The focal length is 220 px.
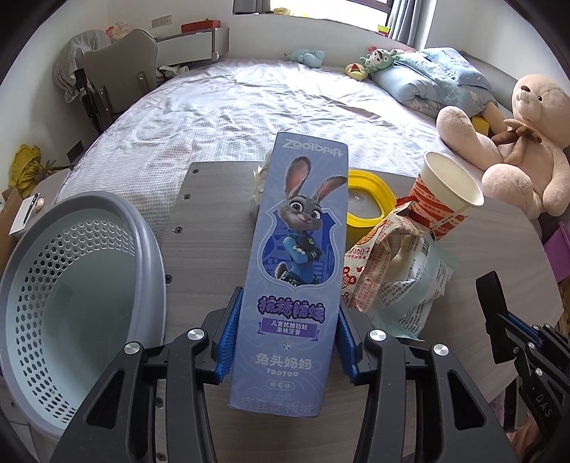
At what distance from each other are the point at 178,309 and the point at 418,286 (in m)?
0.178

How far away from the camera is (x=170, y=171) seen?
1.211 feet

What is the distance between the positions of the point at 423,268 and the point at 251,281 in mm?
133

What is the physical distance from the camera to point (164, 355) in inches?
2.65

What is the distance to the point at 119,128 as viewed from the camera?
0.471 metres

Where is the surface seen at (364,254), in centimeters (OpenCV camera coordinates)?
(5.3, 0.8, 14.3)

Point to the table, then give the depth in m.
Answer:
(210, 256), 0.171 m

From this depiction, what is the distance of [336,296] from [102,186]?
19.72 inches

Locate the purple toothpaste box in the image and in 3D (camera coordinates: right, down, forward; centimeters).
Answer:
(297, 270), at (0.5, 1.2, 9.6)

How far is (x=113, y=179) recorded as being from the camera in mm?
348

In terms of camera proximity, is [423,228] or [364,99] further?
[364,99]

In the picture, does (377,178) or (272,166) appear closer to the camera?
(272,166)

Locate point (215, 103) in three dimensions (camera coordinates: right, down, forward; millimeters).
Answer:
(-225, -447, 570)

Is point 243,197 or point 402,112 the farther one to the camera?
point 402,112

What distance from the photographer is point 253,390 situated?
7.9 cm

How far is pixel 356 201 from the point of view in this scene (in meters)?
0.221

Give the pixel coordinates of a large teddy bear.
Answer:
(517, 142)

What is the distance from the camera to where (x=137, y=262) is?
5.25 inches

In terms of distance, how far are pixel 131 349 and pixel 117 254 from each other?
0.240 metres

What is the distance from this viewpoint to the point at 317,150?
0.113 meters
